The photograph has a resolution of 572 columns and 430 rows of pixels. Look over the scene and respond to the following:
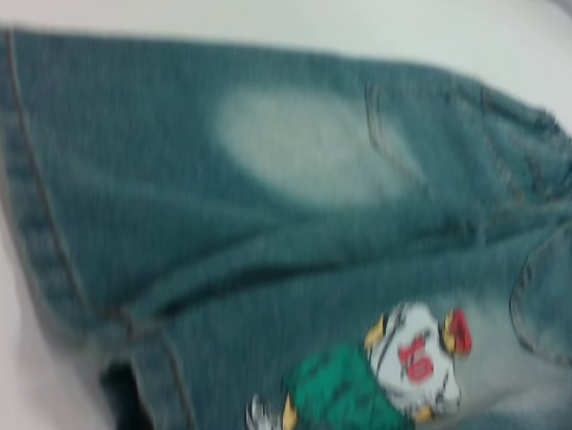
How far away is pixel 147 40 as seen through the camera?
37.0 centimetres

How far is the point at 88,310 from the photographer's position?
0.246 m

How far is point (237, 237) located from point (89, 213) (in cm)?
7.1

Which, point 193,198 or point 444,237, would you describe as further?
point 444,237

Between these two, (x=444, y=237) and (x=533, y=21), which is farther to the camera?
(x=533, y=21)

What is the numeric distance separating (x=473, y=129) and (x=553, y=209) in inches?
3.68

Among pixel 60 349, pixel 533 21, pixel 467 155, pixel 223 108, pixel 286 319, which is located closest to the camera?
pixel 60 349

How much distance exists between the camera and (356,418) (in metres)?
0.280

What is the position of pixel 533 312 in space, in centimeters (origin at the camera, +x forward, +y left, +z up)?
(40.5, -15.6, -6.2)

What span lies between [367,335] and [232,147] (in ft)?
0.419

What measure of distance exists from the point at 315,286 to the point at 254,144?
0.106 meters

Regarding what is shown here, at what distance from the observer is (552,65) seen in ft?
2.461

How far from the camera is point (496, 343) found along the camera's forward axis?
14.52 inches

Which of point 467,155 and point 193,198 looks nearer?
point 193,198

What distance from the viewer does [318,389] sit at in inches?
10.91

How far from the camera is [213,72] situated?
38.5 centimetres

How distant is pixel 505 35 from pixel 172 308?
0.603 meters

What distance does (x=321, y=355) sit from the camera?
287 mm

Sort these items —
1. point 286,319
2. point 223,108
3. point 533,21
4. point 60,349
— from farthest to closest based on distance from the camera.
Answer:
point 533,21 > point 223,108 > point 286,319 > point 60,349

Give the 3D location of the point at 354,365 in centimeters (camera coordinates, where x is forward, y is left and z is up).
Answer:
(29.6, -3.2, -7.1)

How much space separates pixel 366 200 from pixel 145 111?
144 millimetres

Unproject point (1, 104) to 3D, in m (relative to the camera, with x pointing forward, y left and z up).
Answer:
(0.285, 0.127, 0.049)

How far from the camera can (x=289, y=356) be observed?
10.81 inches
